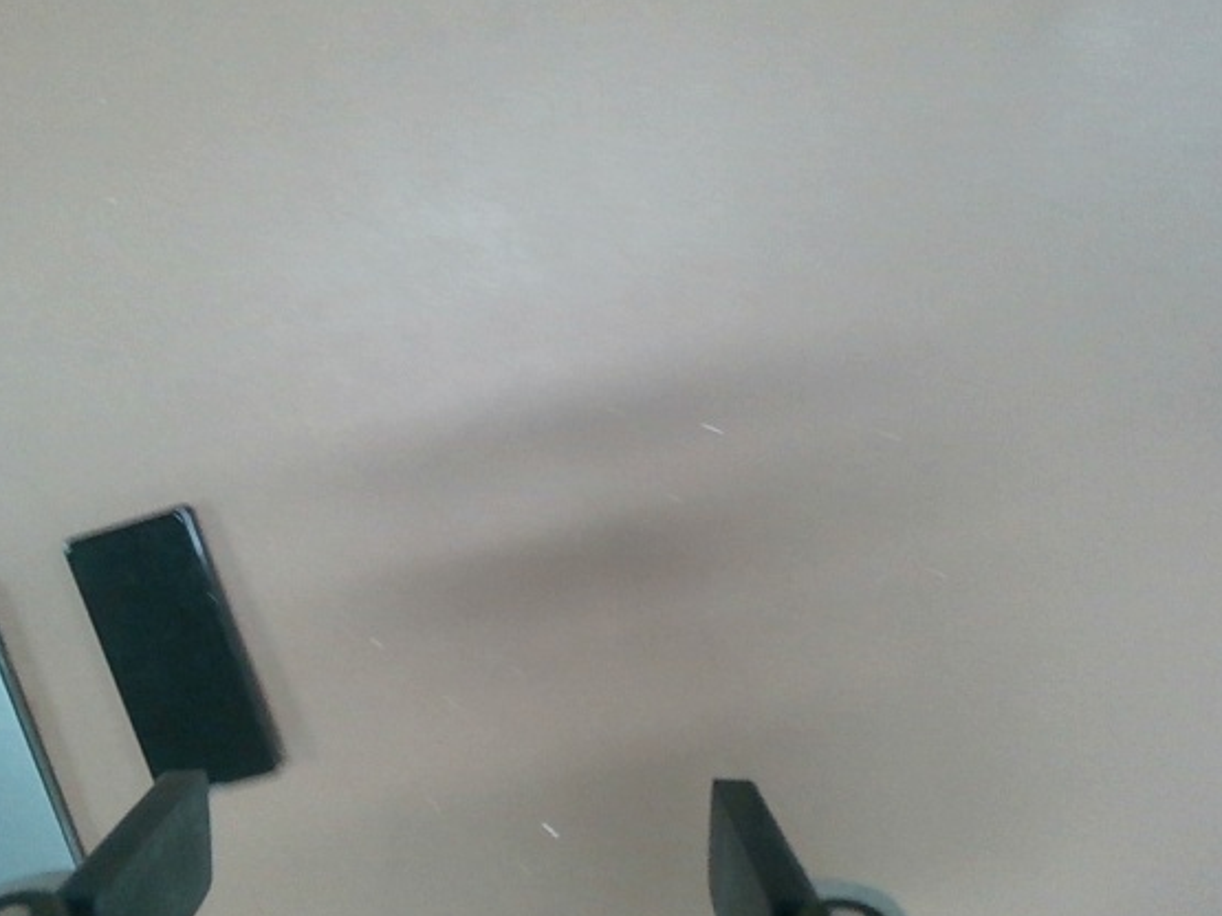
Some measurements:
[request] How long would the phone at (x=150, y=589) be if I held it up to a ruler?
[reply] 15.6 cm.
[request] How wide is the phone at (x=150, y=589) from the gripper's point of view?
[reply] 7.7 cm.
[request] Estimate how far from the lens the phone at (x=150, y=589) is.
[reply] 46.2 cm.
